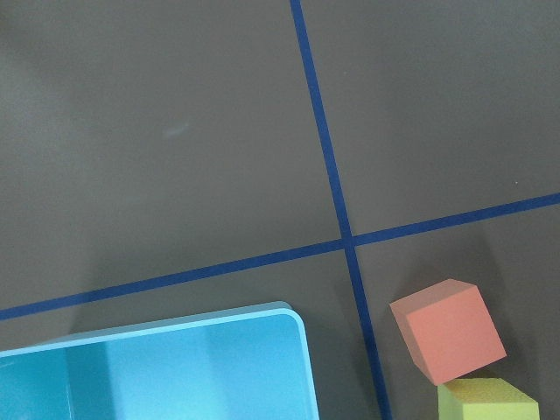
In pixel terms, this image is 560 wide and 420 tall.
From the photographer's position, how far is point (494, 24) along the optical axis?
0.401 metres

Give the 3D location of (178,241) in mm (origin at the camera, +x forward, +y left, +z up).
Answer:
(400, 100, -29)

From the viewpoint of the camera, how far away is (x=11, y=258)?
405 millimetres

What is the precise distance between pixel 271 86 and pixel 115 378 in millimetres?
323

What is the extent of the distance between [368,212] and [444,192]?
0.248 ft

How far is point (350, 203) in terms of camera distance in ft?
1.300

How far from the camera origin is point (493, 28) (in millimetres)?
401

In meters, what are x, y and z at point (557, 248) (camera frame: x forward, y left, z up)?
(0.387, -0.266, -0.035)

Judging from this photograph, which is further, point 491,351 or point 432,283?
point 432,283

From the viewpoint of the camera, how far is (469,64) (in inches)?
15.73

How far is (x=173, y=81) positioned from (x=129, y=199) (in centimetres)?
12.6

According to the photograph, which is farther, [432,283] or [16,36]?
[16,36]

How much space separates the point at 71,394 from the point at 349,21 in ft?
1.497

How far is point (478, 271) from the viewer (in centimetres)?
38.8

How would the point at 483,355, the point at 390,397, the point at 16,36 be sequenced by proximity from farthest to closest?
the point at 16,36 → the point at 390,397 → the point at 483,355

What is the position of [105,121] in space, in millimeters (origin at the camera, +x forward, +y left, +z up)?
(409, 176, 91)

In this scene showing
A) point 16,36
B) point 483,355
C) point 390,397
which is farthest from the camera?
point 16,36

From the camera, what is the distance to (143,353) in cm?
39.2

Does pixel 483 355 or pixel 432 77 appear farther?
pixel 432 77

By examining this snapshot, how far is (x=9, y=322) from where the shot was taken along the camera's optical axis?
15.80 inches

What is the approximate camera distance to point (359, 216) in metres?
0.395

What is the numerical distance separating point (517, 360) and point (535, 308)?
2.03 inches

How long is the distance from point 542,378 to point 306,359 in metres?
0.250
